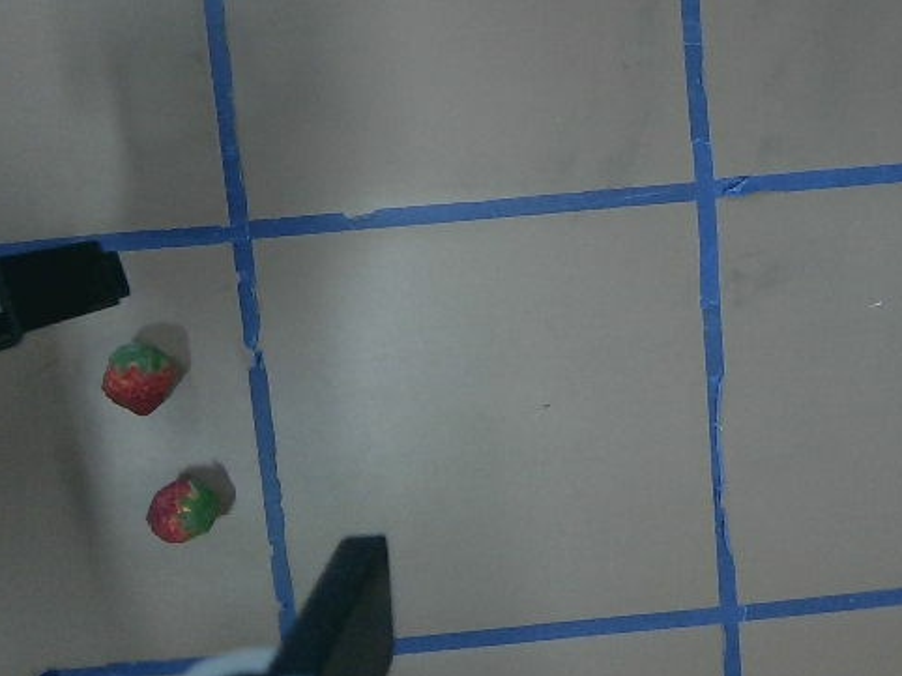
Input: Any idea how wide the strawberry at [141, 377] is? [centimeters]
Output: 3.2 cm.
